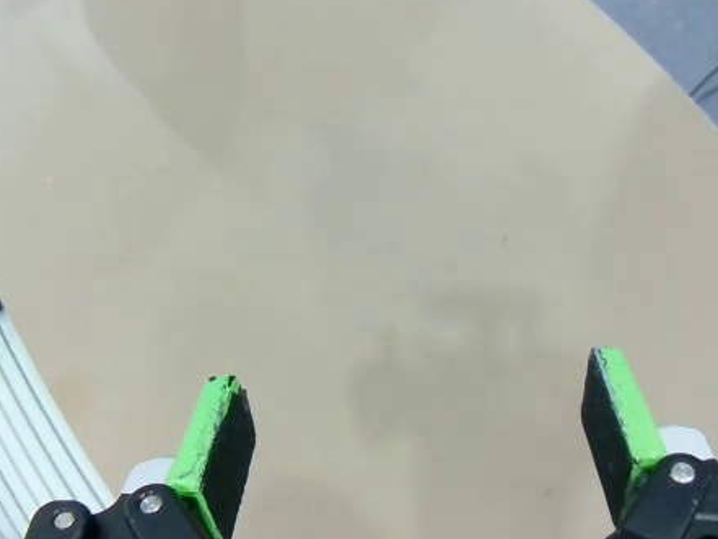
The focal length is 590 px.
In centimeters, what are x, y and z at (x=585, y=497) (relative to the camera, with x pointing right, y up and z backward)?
(17.3, -17.6, -40.9)

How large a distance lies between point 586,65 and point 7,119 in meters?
0.572

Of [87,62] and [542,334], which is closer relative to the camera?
[542,334]

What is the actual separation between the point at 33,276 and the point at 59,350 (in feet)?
0.256

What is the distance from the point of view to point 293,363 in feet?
1.492

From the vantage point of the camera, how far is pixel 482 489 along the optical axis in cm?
42.1

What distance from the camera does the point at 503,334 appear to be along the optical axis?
0.436 metres

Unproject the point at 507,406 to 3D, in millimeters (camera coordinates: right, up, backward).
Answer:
(111, -103, -428)

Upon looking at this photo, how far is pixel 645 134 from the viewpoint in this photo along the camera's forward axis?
442 millimetres

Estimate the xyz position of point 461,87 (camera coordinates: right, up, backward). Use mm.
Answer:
(85, 150, -469)

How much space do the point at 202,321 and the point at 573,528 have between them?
0.338 meters

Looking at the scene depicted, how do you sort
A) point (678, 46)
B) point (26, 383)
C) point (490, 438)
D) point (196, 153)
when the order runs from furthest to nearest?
point (678, 46) → point (26, 383) → point (196, 153) → point (490, 438)

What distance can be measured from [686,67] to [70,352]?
4.551ft

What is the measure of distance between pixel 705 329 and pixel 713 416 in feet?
0.229

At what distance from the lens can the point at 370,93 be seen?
0.479 metres

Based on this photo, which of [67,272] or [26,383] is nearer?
[67,272]

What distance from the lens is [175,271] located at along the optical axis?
1.575 feet

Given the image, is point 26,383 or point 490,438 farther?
point 26,383

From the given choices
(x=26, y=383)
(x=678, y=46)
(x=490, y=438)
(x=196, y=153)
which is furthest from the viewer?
(x=678, y=46)

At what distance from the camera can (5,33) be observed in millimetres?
555

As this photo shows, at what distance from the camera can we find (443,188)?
459mm

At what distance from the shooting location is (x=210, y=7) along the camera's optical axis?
1.691 feet

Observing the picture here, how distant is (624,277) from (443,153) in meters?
0.174
